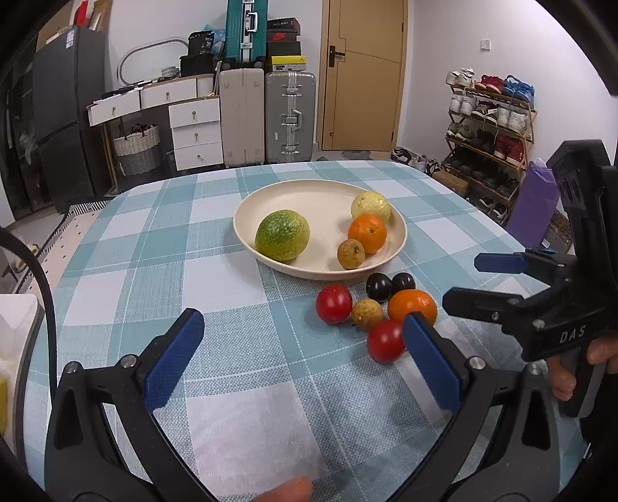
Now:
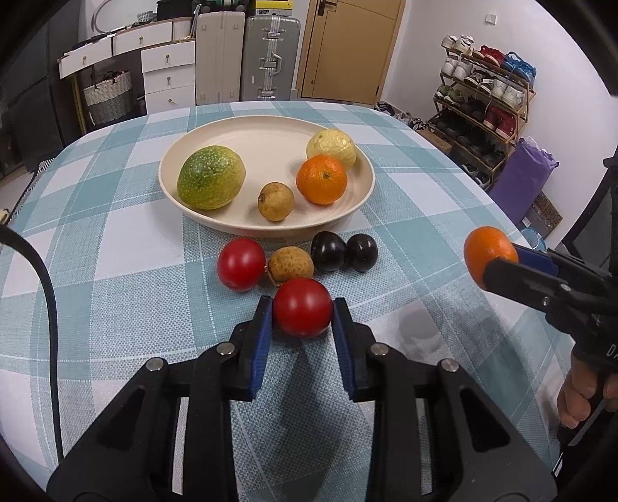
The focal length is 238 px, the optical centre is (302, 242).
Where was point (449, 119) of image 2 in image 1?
[462, 156]
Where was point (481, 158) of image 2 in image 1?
[496, 190]
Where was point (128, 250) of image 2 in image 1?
[213, 292]
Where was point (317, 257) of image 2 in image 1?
[372, 292]
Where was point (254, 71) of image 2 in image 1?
[276, 127]
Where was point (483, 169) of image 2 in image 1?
[499, 200]
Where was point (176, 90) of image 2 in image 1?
[204, 146]
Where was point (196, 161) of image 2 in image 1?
[274, 222]
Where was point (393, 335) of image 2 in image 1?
hidden
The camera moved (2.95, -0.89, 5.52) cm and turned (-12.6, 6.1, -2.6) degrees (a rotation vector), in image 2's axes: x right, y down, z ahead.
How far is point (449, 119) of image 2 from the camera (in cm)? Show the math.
Match in image 1: (462, 156)
Lens distortion: too large to triangulate
Estimated depth ≈ 143.1 cm
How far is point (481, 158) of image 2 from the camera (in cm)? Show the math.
Match in image 1: (496, 190)
Lens distortion: too large to triangulate
Estimated depth ≈ 121.8 cm
